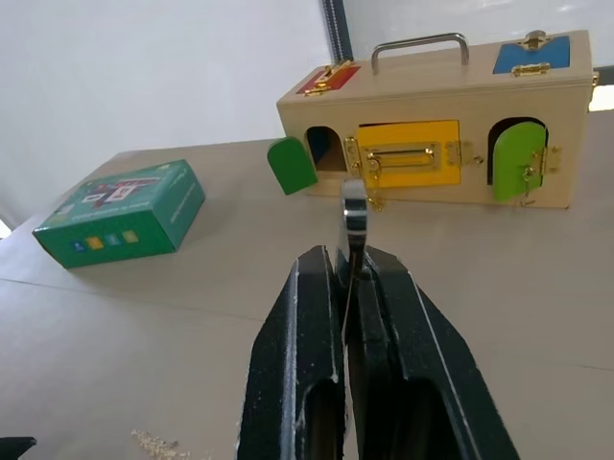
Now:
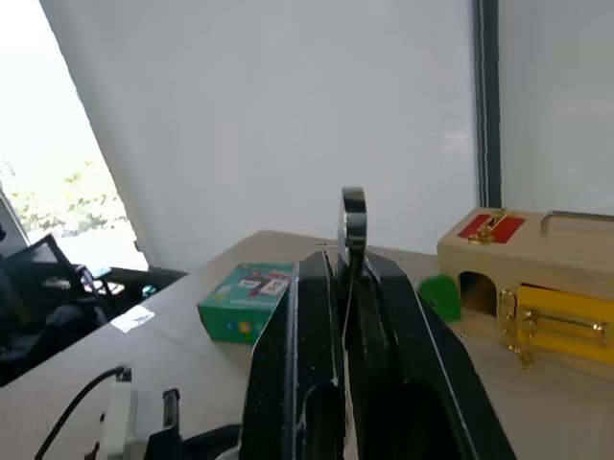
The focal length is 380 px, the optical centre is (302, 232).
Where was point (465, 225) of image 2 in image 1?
[305, 82]
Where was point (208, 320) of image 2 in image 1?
[52, 246]
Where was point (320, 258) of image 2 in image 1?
on the gripper
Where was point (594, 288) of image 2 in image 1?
[419, 111]
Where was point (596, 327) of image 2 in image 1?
[427, 150]
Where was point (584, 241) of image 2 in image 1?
[411, 71]
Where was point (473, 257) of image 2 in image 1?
[313, 110]
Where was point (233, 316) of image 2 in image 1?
[78, 234]
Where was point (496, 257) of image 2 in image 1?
[333, 103]
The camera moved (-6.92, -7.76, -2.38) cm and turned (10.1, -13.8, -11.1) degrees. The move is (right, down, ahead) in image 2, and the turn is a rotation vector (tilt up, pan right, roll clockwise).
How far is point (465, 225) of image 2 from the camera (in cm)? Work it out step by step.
Same point in image 1: (305, 82)
Lens distortion: small
Corrected for the turn = (305, 82) rotated by (-10.1, 13.8, 11.1) degrees = (418, 163)
Shift in y = 163 - 225 = -62 px
Pixels from centre = 163 - 232 = -69 px
Depth = (focal length × move down - pixels from centre × move ahead) / shift = (380 × (-7.76) - (-69) × (-2.38)) / (-62) = (-2948.8 - 164.22) / (-62) = -3113.02 / (-62) = 50.2 cm
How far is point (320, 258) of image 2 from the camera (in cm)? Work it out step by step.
Same point in image 1: it moves with the camera, so can't triangulate
Depth by eye ≈ 8.8 cm
